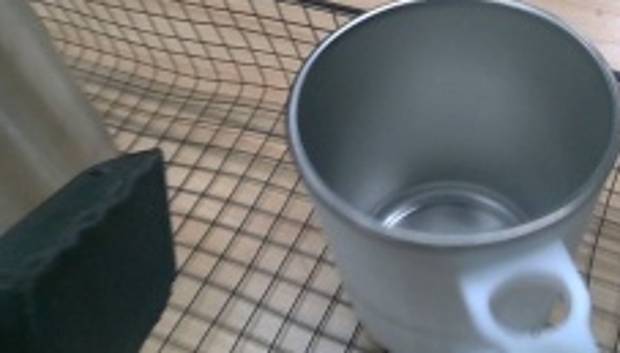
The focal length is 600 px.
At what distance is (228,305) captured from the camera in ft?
0.799

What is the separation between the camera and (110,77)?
13.26 inches

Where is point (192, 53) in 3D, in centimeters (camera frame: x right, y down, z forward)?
(-6.5, -7.0, 34.1)

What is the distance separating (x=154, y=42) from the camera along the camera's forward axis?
35.2 centimetres

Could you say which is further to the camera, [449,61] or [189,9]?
[189,9]

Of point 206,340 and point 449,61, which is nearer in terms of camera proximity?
point 449,61

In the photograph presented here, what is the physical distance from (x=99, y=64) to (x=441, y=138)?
0.217 m

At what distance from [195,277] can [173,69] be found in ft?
0.431

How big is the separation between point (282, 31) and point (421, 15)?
166 mm

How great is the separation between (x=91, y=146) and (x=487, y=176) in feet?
0.554

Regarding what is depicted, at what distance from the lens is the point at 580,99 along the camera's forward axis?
0.546 ft

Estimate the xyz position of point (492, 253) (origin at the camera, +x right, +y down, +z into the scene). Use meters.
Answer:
(0.041, 0.017, 0.129)

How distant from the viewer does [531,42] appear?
17.5cm

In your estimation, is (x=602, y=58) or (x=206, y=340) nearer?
(x=602, y=58)

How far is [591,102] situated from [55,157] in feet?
0.660

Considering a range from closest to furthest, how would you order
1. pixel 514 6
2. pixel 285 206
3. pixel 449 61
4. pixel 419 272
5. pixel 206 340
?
pixel 419 272, pixel 514 6, pixel 449 61, pixel 206 340, pixel 285 206

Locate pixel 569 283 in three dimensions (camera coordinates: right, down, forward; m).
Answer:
(0.059, 0.024, 0.130)

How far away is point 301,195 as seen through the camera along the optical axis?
267 millimetres

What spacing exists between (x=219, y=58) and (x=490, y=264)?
9.30 inches

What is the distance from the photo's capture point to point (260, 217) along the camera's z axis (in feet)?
0.869

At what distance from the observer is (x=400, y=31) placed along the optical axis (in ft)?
0.612

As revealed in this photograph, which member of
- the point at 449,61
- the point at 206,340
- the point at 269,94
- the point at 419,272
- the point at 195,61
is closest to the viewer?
the point at 419,272

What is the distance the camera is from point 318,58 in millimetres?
173
